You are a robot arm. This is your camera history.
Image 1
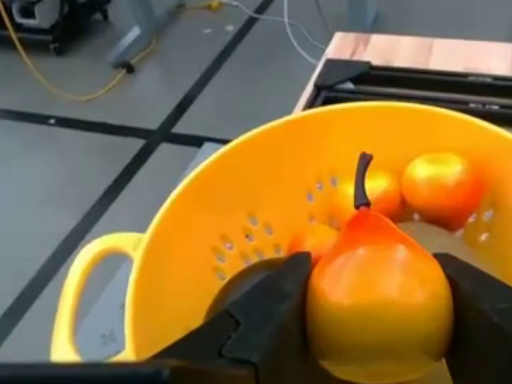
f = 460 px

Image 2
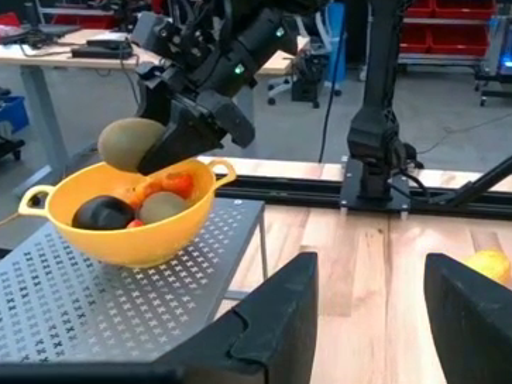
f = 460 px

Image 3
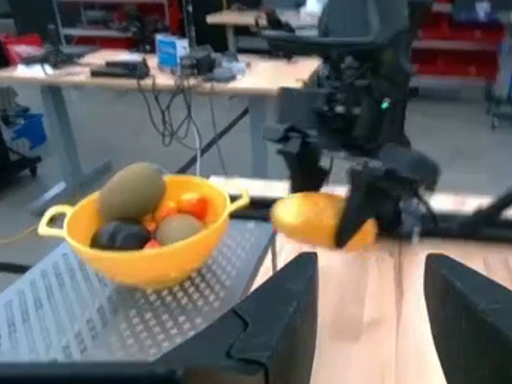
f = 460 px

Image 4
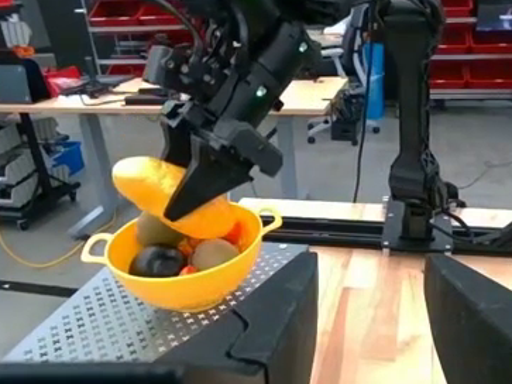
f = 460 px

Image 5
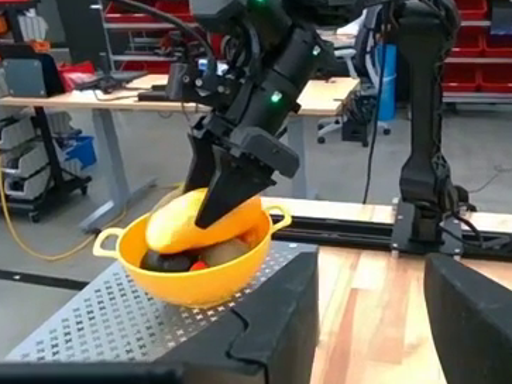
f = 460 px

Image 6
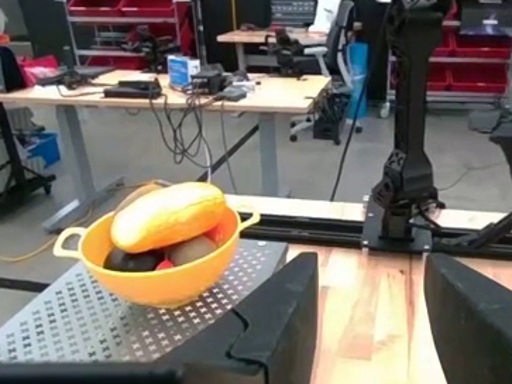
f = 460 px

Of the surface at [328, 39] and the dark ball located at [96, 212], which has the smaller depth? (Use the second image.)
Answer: the dark ball located at [96, 212]
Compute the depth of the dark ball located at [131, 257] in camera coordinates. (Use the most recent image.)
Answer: 0.45 m
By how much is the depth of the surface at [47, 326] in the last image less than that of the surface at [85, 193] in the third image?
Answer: 2.54 m
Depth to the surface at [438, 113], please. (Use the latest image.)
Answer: 4.51 m
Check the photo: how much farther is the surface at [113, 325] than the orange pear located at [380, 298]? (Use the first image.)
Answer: 0.14 m
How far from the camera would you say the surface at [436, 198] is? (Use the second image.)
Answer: 0.78 m
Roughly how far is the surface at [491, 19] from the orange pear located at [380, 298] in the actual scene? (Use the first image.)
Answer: 2.65 m
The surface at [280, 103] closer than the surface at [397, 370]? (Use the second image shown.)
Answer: no
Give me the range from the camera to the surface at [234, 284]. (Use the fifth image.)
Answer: 0.43 m
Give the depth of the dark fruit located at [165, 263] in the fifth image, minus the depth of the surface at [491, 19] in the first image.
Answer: -1.79 m
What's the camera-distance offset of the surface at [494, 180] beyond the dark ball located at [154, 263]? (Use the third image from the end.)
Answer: 2.51 m
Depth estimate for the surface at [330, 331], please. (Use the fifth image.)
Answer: 0.64 m
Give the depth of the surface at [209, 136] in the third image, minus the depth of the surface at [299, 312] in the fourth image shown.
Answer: 3.48 m
